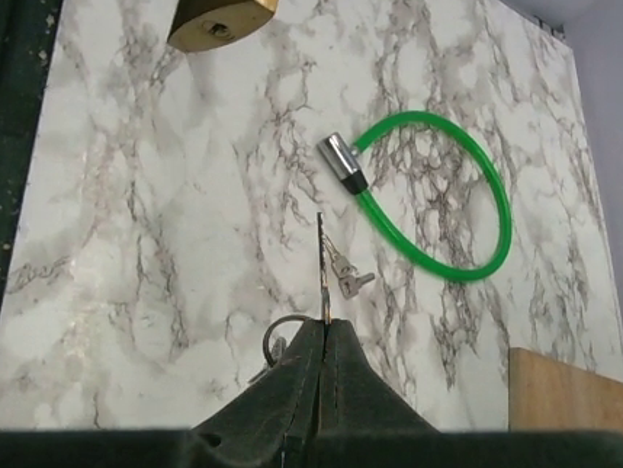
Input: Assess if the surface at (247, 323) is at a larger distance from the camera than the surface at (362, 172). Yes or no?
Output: no
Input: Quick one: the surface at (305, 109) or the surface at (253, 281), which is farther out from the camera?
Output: surface at (305, 109)
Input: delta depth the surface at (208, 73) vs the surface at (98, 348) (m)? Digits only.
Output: 0.113
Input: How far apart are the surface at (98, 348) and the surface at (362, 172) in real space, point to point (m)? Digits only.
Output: 0.271
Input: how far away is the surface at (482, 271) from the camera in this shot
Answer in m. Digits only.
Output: 0.595
